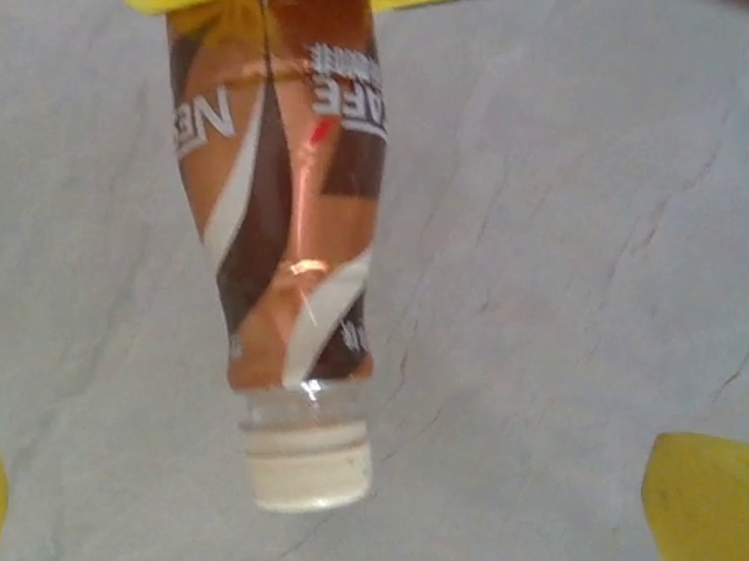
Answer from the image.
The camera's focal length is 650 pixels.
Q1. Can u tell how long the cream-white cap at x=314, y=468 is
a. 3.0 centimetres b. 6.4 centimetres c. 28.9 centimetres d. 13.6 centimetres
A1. a

